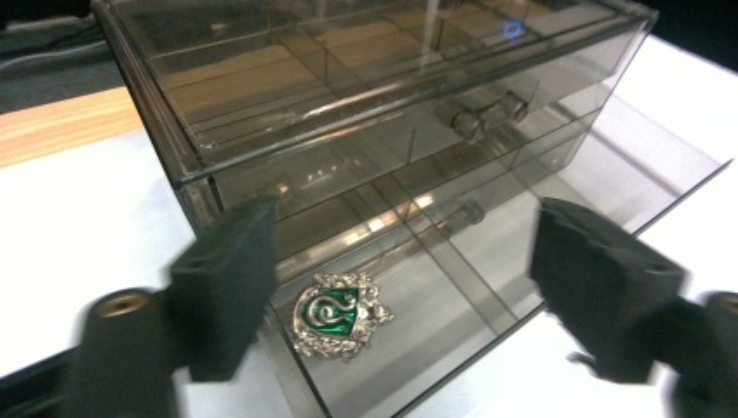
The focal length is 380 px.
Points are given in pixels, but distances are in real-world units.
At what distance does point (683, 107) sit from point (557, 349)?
0.283 m

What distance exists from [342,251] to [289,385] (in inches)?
2.81

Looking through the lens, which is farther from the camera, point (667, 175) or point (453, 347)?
point (667, 175)

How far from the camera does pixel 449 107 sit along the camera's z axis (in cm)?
14.2

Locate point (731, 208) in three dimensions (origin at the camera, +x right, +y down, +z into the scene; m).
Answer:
(0.244, -0.001, 0.252)

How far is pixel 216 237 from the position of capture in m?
0.076

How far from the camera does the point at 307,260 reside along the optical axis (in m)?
0.197

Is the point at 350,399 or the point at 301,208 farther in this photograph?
the point at 350,399

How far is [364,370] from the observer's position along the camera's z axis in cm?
16.9

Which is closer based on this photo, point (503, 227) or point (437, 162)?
point (437, 162)

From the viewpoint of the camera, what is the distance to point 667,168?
202mm

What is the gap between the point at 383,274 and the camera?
20.1 cm

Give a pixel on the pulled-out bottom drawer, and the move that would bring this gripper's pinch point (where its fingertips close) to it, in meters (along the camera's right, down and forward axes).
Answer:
(486, 262), offset (0.056, 0.022, 0.097)

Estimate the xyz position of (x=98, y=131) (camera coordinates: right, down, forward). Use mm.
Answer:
(-208, -60, 288)

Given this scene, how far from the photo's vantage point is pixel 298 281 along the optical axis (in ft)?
0.622

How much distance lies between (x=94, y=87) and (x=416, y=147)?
1.666 meters

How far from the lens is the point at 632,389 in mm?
171

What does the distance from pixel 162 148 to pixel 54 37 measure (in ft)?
6.809
